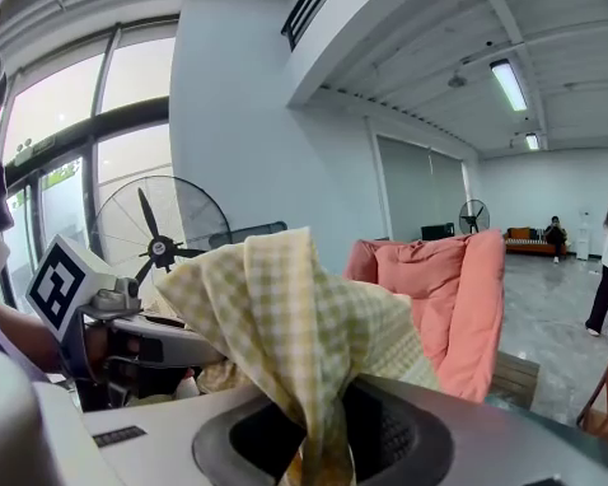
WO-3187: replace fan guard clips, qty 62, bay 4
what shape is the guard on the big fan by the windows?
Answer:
Round
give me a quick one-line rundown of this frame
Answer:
A gripper's-eye view of a checkered cloth hanging in front of the camera in a large bright room, with a pink padded chair, standing fans and a few people around.
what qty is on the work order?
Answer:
62
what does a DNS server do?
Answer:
It translates domain names into IP addresses so computers can find each other.
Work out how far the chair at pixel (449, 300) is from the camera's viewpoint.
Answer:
Close to 548 millimeters.
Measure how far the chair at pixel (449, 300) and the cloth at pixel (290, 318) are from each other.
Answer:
Roughly 719 millimeters.
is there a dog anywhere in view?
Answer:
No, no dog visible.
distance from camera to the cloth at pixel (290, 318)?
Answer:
Roughly 79 millimeters.
